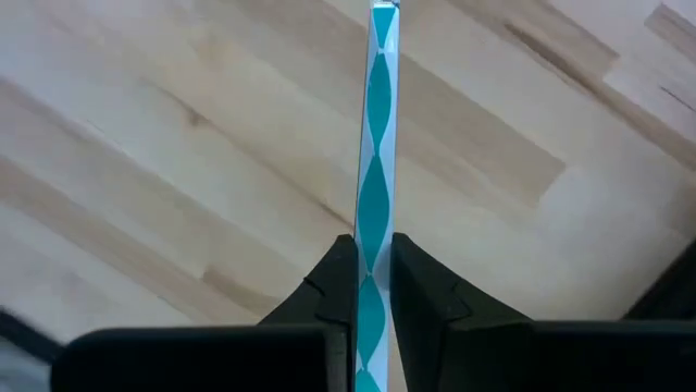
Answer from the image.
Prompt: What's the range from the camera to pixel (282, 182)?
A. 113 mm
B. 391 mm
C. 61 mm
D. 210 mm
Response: D

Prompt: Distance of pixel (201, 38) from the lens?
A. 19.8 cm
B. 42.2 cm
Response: A

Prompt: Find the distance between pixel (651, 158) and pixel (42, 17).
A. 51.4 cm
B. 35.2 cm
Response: B

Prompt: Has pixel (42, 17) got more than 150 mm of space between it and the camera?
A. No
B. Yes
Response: B

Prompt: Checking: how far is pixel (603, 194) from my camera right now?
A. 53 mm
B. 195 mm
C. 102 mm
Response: B

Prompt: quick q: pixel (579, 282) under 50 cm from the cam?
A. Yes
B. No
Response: A

